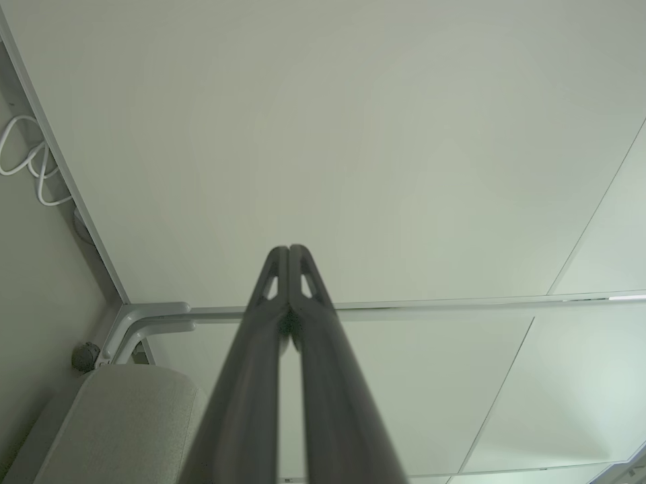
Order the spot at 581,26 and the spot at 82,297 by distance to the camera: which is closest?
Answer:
the spot at 581,26
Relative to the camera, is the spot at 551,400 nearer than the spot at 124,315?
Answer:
no
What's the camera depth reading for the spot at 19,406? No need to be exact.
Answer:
578 mm
